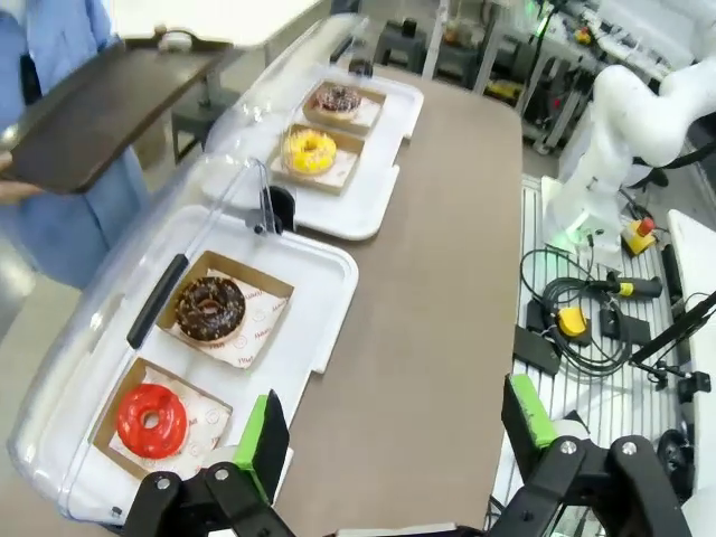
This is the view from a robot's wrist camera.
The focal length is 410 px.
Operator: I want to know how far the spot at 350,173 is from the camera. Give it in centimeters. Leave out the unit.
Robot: 68.0
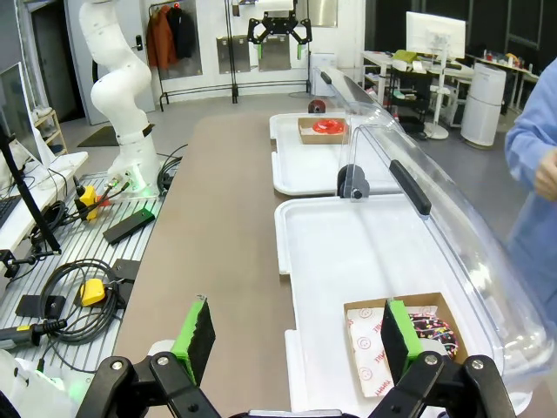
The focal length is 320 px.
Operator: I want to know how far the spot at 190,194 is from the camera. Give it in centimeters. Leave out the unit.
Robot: 67.8
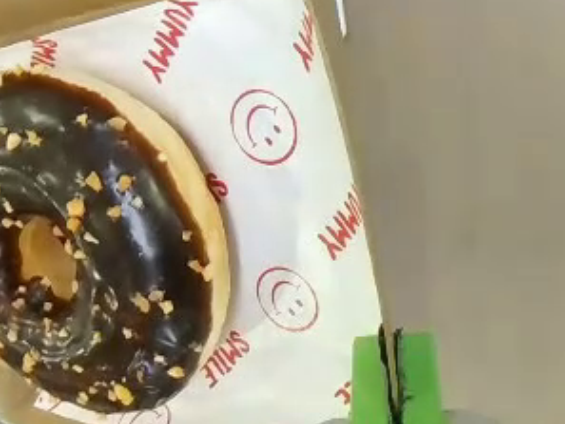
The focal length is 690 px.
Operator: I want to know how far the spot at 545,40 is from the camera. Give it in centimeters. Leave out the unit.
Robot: 40.5
